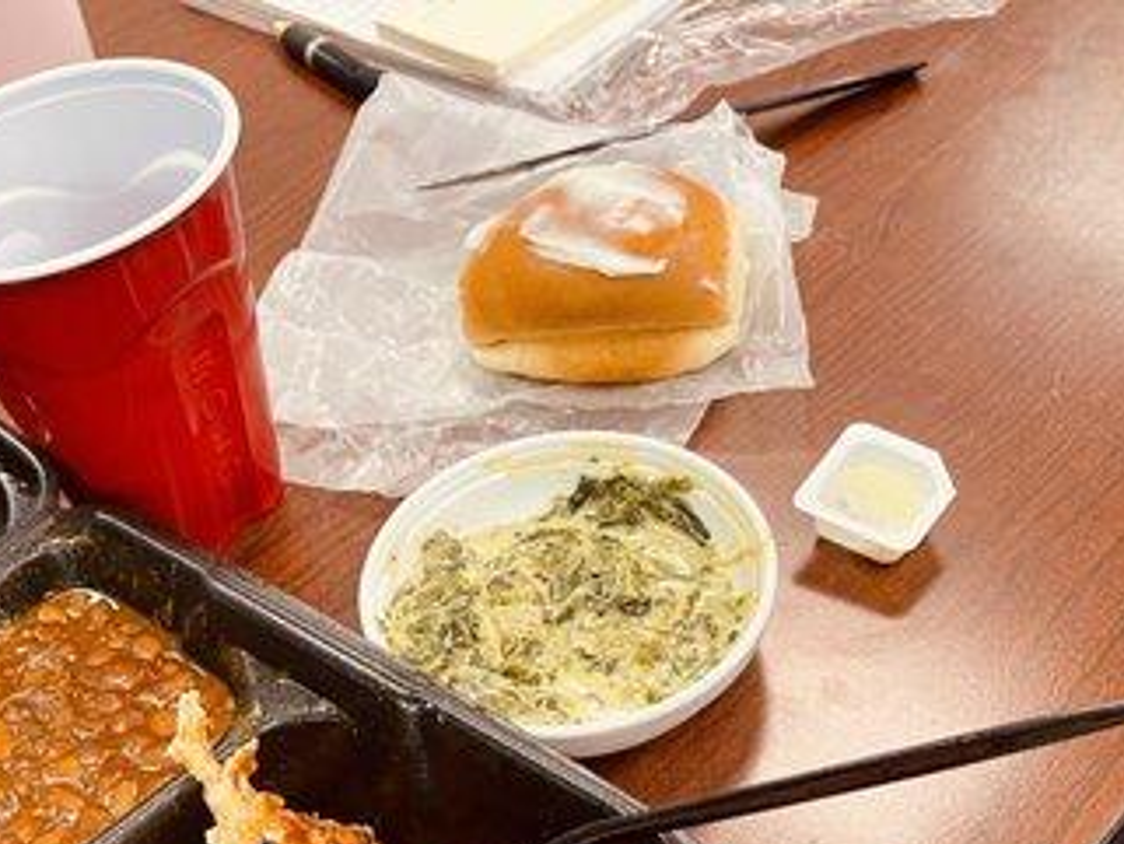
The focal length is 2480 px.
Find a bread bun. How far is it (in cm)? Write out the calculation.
Pixel: (607, 278)
Endpoints: (460, 302), (744, 257)
Size in pixels = sqrt((744 - 460)**2 + (302 - 257)**2) = 288 px
Real size ~ 7.5 cm
Distance = focal length * real size / size in pixels = 2480 * 7.5 / 288 = 64.6 cm
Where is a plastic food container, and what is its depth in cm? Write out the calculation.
Pixel: (523, 499)
Endpoints: (404, 502), (768, 611)
Size in pixels = sqrt((768 - 404)**2 + (611 - 502)**2) = 380 px
Real size ~ 9.5 cm
Distance = focal length * real size / size in pixels = 2480 * 9.5 / 380 = 62.0 cm
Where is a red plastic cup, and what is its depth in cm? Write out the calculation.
Pixel: (99, 281)
Endpoints: (1, 89), (229, 541)
Size in pixels = sqrt((229 - 1)**2 + (541 - 89)**2) = 506 px
Real size ~ 12.3 cm
Distance = focal length * real size / size in pixels = 2480 * 12.3 / 506 = 60.3 cm
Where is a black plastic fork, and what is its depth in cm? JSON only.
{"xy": [737, 800], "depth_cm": 48.2}
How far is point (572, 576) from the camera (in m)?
0.60
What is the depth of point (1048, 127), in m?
0.70
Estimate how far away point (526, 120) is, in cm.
73.6
